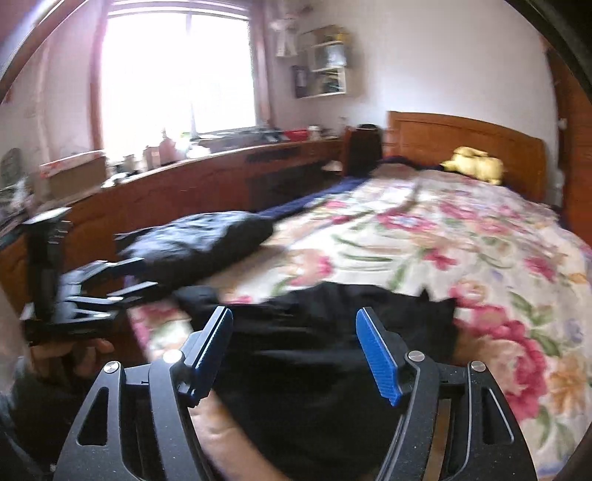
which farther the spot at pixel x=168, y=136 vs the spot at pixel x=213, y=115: spot at pixel x=213, y=115
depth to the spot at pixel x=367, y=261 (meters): 0.554
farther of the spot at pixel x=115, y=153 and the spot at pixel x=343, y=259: spot at pixel x=115, y=153
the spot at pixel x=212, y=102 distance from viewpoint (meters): 1.431
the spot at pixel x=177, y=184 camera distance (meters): 0.990
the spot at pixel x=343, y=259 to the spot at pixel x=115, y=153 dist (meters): 1.554
